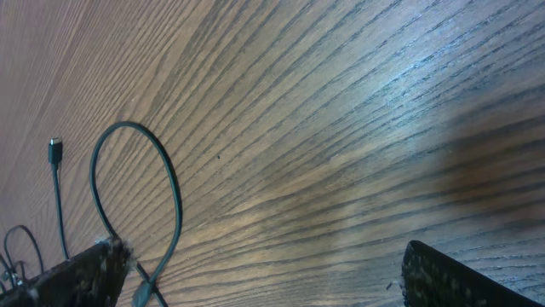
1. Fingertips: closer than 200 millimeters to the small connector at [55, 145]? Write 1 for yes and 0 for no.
0
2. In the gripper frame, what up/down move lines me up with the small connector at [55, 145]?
48 millimeters down
